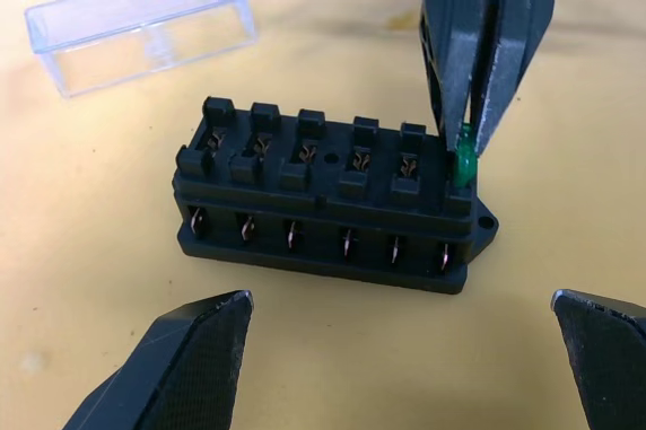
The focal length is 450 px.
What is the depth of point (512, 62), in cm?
11.3
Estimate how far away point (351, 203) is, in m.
0.12
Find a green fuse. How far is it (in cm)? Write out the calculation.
Pixel: (465, 167)
Edge pixels: (465, 123), (465, 185)
Apparent span = 185 - 123 = 62 px
True span ≈ 1.7 cm
Depth = focal length · true span / apparent span = 450 · 1.7 / 62 = 12.3 cm
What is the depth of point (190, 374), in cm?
6.9
